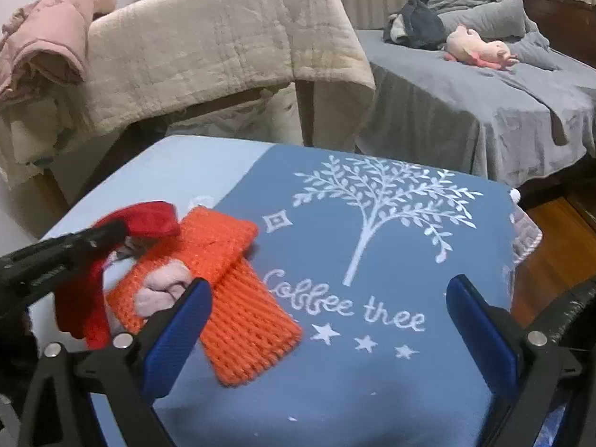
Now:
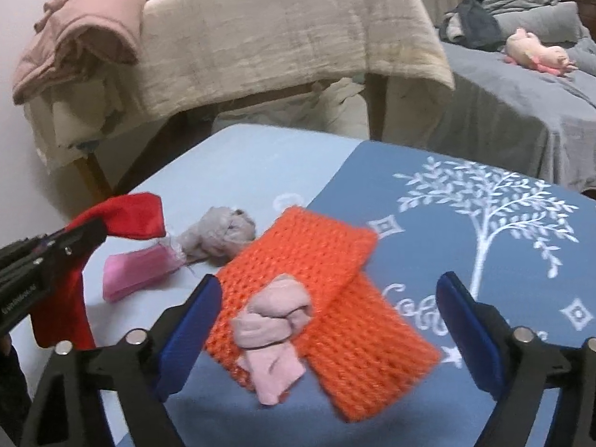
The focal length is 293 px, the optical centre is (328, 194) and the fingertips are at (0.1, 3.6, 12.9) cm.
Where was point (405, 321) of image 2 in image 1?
[278, 300]
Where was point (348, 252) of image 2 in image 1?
[229, 241]
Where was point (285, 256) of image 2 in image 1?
[183, 247]
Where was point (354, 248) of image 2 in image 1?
[235, 238]
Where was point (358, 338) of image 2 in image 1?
[236, 315]
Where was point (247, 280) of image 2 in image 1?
[152, 266]
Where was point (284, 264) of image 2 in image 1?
[180, 253]
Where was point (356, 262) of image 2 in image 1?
[235, 249]
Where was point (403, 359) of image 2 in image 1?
[269, 333]
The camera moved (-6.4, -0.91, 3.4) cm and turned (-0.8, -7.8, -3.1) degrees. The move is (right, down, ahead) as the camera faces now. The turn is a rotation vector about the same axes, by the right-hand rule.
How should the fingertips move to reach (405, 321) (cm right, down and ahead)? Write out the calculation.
Match in image 1: (278, 300)
Lens distortion: too large to triangulate
Estimated depth ≈ 16.9 cm
Right of the camera ≈ 4.9 cm
Down from the camera ≈ 8.0 cm
From the fingertips = (right, down, depth) - fingertips = (4.9, 8.0, 16.9) - (0.1, 3.6, 12.9) = (4.8, 4.4, 4.0) cm
Between the fingers? no
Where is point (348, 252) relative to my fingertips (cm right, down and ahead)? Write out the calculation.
Match in image 1: (229, 241)
Lens distortion: too large to triangulate
Estimated depth ≈ 20.1 cm
Right of the camera = (x - centre x) * depth / focal length = (348 - 328) * 20.1 / 293 = 1.4 cm
Down from the camera = (y - centre y) * depth / focal length = (252 - 194) * 20.1 / 293 = 4.0 cm
From the fingertips = (right, down, depth) - fingertips = (1.4, 4.0, 20.1) - (0.1, 3.6, 12.9) = (1.3, 0.4, 7.2) cm
Between the fingers? no
